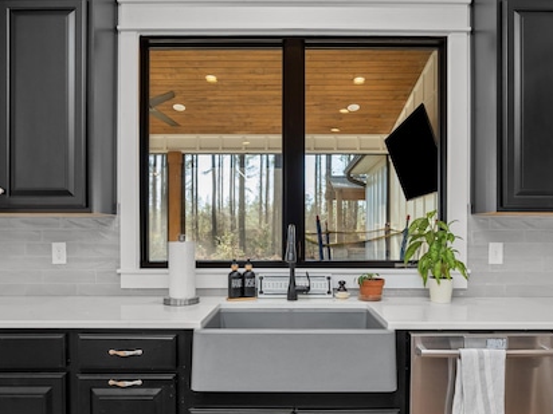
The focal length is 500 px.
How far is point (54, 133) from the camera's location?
2327mm

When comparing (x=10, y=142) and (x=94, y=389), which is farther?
(x=10, y=142)

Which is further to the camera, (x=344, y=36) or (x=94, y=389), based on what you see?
(x=344, y=36)

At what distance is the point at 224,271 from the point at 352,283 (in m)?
0.68

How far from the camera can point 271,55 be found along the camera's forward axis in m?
2.80

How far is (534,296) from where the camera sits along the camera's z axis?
2604mm

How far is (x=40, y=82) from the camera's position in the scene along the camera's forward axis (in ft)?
7.66

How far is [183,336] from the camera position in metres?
1.97

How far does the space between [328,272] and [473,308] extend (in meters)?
0.74

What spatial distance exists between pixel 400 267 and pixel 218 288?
98 cm

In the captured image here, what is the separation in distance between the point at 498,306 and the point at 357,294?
27.0 inches

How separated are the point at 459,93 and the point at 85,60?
1853 mm

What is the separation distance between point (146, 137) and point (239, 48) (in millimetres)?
697

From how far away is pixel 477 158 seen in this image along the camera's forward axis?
8.28 feet

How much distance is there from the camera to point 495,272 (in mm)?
2617

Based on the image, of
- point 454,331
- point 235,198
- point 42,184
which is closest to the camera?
point 454,331

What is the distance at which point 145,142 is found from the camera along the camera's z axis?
2.76 metres

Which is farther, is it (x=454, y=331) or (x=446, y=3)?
(x=446, y=3)

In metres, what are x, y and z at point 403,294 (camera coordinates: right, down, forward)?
(0.67, 0.46, 2.62)

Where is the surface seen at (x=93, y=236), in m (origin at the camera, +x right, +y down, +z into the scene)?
(-0.97, 0.16, 2.69)

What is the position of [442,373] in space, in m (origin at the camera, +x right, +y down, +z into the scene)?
(0.63, 0.64, 1.88)

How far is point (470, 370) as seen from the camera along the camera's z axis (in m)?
1.85

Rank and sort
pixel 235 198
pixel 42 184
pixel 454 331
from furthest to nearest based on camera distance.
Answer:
pixel 235 198, pixel 42 184, pixel 454 331
